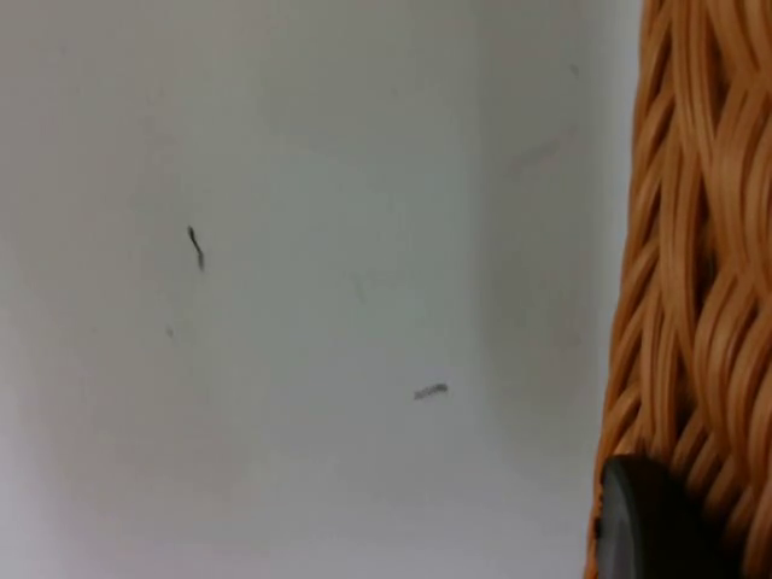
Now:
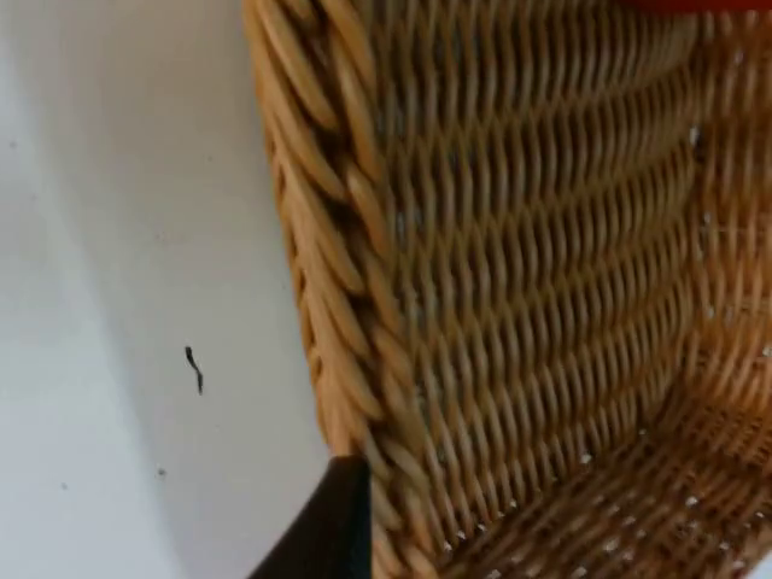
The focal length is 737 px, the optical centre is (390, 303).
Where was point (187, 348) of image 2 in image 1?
[190, 228]
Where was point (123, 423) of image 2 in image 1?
[142, 279]
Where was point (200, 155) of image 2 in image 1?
[207, 73]
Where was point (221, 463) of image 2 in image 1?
[218, 328]
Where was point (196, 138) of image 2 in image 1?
[204, 60]
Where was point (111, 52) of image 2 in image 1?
out of view
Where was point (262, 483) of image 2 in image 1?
[252, 351]
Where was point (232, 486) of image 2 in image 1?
[226, 349]
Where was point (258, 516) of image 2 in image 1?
[248, 381]
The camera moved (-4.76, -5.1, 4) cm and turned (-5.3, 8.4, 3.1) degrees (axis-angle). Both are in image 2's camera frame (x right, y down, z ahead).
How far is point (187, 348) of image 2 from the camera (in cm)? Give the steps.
Same point in image 1: (190, 228)
Lens distortion: small
With the camera's turn undone = (190, 228) rotated by (5.3, -8.4, -3.1) degrees = (59, 167)
Parallax in y = 167 − 348 = -181 px
Pixels from centre = 167 − 303 = -136 px
Depth = (focal length × move down − pixels from centre × move ahead) ÷ parallax = (737 × (-5.1) − (-136) × 4) ÷ (-181) = (-3758.7 − (-544)) ÷ (-181) = -3214.7 ÷ (-181) = 17.8 cm
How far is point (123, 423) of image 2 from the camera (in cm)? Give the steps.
Same point in image 1: (142, 279)
Lens distortion: small
With the camera's turn undone = (142, 279) rotated by (5.3, -8.4, -3.1) degrees = (9, 224)
Parallax in y = 224 − 423 = -199 px
Pixels from centre = 224 − 303 = -79 px
Depth = (focal length × move down − pixels from centre × move ahead) ÷ parallax = (737 × (-5.1) − (-79) × 4) ÷ (-199) = (-3758.7 − (-316)) ÷ (-199) = -3442.7 ÷ (-199) = 17.3 cm
